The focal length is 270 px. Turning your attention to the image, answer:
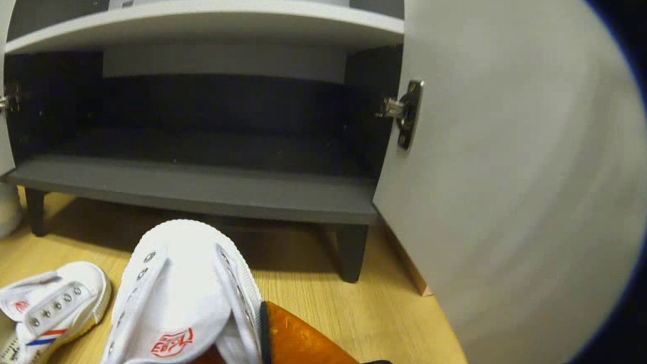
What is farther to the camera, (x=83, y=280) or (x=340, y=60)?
(x=340, y=60)

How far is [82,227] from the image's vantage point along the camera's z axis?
0.278m

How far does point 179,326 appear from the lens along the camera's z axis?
0.290 ft

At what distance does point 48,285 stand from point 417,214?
345mm

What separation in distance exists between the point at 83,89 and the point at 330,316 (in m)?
0.580

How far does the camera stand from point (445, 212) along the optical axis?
17.5cm

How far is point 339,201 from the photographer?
0.870 ft

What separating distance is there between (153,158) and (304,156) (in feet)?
0.680

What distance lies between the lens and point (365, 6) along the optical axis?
1.136 ft

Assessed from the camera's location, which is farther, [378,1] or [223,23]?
[378,1]

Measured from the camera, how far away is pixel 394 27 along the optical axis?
7.94 inches

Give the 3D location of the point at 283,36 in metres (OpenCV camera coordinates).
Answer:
(-0.042, -0.227, 0.315)

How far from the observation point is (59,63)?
22.6 cm

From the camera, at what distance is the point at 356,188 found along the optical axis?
0.302m

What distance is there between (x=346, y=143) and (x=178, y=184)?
294mm

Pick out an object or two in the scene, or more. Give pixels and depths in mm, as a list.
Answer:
- wooden floor [383,305]: 293 mm

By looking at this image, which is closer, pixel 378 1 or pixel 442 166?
pixel 442 166

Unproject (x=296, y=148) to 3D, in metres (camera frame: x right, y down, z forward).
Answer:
(-0.040, -0.059, 0.408)
